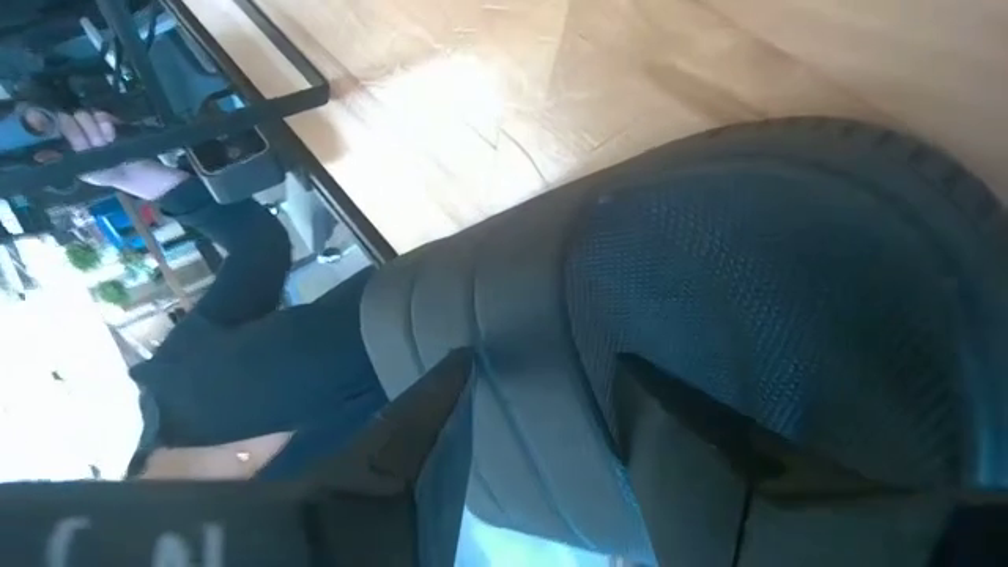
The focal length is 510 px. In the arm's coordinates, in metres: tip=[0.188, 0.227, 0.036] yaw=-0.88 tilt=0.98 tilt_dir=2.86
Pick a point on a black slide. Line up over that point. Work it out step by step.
Black slide: pixel (520, 329)
Spot straight below the gripper: (551, 369)
Gap right in the image ≈ -0.010 m
Gap up in the image ≈ 0.004 m
Image right, in the arm's axes = (cos(yaw), sin(yaw)) = (cos(-0.88), sin(-0.88)) = (0.637, -0.771)
Image up, in the arm's axes = (-sin(yaw), cos(yaw)) = (0.771, 0.637)
Move = gap right · image right + gap up · image up = -0.010 · (0.637, -0.771) + 0.004 · (0.771, 0.637) = (-0.003, 0.010) m
New position = tip + move = (0.188, 0.227) + (-0.003, 0.010) = (0.185, 0.237) m
Length of the move = √((-0.003)² + 0.010²) = 0.010 m
Already lined up (within 0.02 m)? 0.010 < 0.02, so yes
